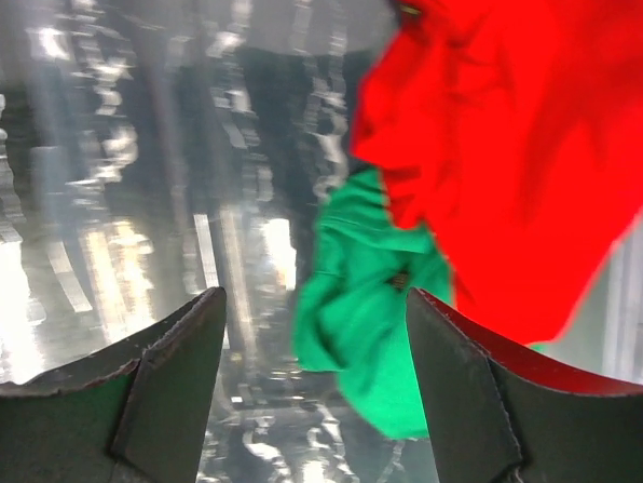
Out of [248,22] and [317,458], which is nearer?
[248,22]

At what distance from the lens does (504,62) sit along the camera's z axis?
0.239 m

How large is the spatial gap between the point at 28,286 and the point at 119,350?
0.299 m

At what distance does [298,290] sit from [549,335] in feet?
0.573

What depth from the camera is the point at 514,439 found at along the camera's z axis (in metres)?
0.068

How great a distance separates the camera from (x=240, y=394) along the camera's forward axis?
1.150ft

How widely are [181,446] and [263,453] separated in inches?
11.70

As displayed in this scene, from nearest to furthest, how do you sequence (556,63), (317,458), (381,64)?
1. (556,63)
2. (381,64)
3. (317,458)

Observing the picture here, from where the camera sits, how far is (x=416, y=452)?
370 mm

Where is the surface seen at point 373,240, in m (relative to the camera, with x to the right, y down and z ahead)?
(0.034, -0.001, 0.275)

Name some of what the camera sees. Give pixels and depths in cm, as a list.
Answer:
- red t-shirt (509, 139): 23.5 cm
- green t-shirt (364, 323): 29.1 cm

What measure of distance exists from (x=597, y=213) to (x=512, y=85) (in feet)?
0.273

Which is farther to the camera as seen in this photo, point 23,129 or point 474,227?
point 23,129

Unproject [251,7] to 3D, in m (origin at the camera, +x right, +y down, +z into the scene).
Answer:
(-0.046, -0.156, 0.279)

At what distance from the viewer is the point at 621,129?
7.83 inches

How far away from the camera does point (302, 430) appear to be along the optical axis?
0.361m

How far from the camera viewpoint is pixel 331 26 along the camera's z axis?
0.931ft

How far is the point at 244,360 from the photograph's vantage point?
1.125ft
